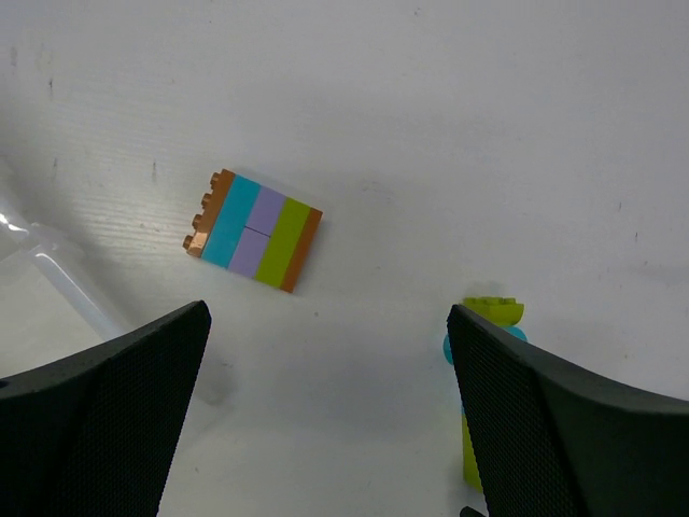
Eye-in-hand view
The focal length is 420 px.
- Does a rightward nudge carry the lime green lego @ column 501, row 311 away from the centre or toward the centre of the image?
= away from the centre
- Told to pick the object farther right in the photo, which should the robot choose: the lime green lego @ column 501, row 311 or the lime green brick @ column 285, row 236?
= the lime green lego
